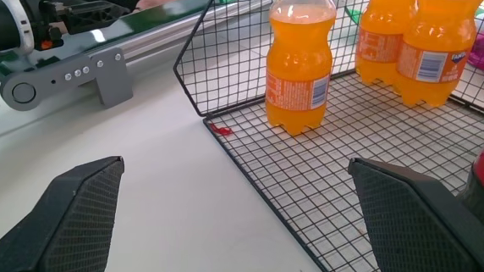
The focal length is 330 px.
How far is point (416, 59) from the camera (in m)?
0.339
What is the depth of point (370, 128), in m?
0.347
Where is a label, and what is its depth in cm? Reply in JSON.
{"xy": [293, 96], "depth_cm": 31.8}
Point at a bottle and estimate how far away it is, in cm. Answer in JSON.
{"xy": [302, 13], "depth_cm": 28.1}
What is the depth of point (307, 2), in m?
0.278
